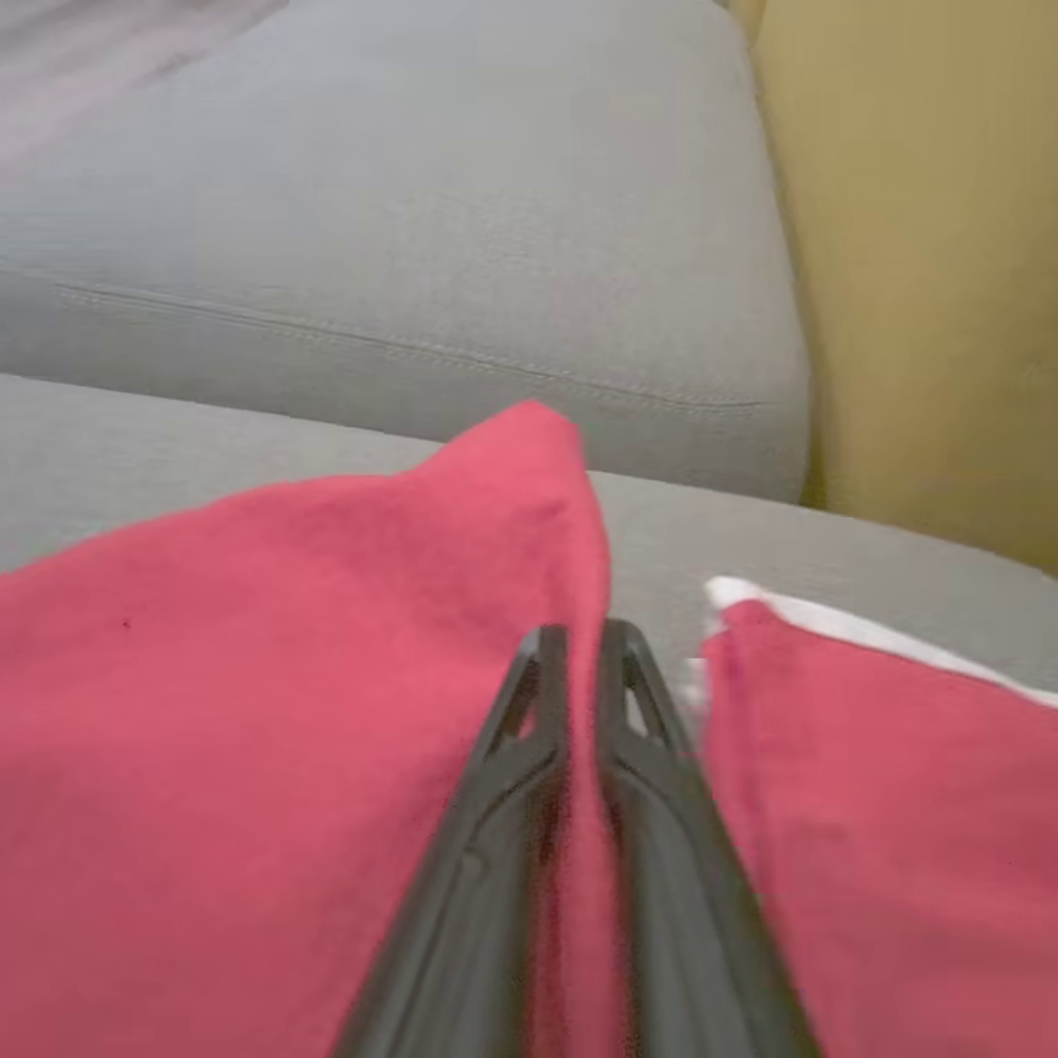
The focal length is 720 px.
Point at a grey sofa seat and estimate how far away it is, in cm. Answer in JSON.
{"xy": [418, 222], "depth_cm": 43.6}
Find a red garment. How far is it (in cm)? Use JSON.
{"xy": [973, 847], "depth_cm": 16.4}
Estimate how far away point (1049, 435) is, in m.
0.373
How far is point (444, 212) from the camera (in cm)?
44.5
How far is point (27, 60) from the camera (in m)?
1.407
